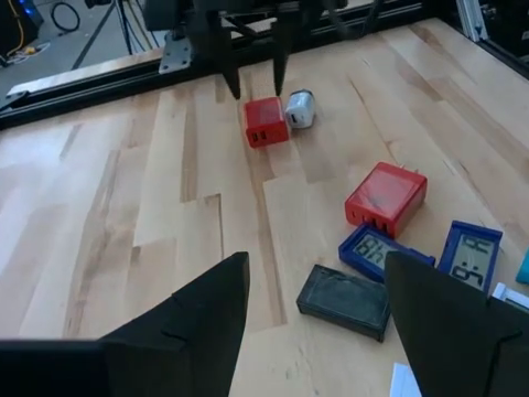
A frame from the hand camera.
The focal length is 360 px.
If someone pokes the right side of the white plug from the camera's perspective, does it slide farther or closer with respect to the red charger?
farther
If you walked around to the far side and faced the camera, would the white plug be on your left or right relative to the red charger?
right
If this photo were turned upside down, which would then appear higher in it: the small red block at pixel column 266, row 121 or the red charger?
the red charger
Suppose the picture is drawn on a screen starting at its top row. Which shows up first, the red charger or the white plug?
the white plug
